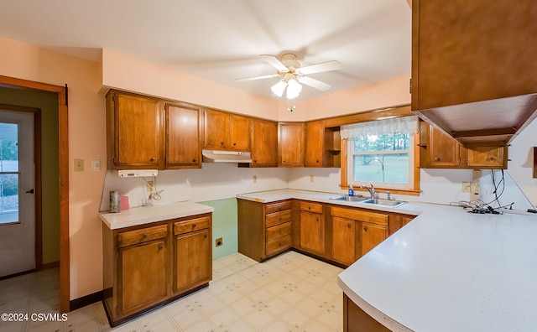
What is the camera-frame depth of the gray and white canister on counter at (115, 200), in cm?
229.9
